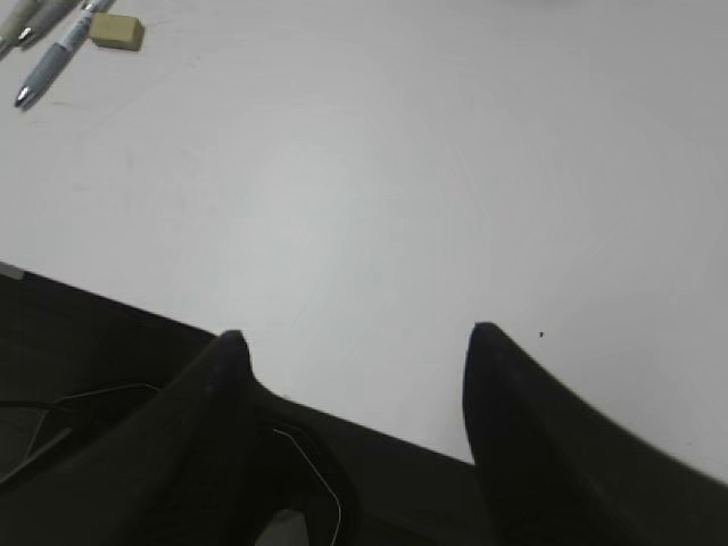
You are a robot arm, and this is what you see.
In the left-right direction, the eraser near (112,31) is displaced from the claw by 17 cm to the left.
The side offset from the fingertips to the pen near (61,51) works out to 21 cm to the left.
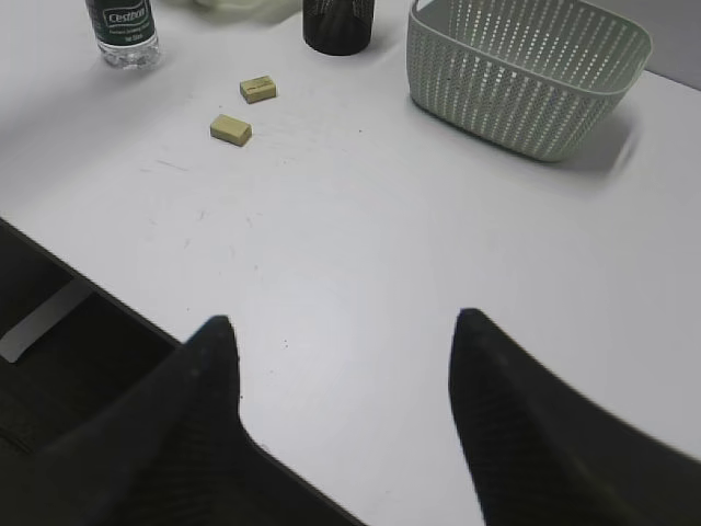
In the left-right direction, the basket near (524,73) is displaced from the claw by 15 cm to the right.
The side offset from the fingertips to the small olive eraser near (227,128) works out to 10 cm to the left.
